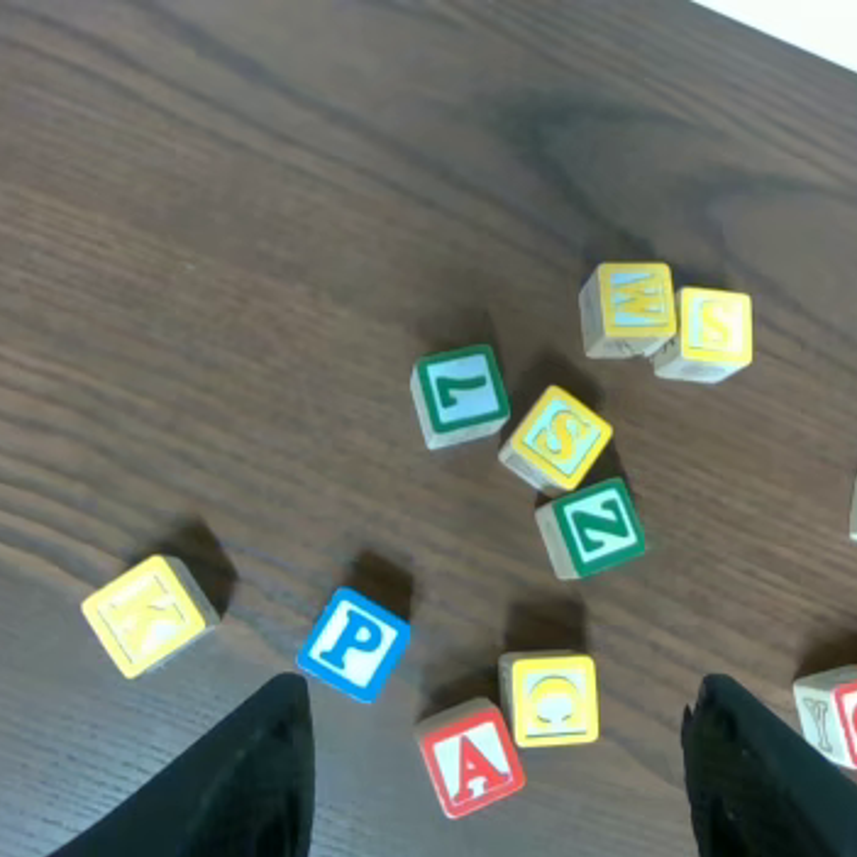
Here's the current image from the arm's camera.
How far forward along the tool axis does the yellow cube located at (x=555, y=443) sit relative to the gripper's fingertips (m)? Just the number.
0.196
Which way, and how far, should the hand shift sideways to be centered on the yellow cube located at (x=555, y=443) (m)? Just the number. Count right as positive.
0.023
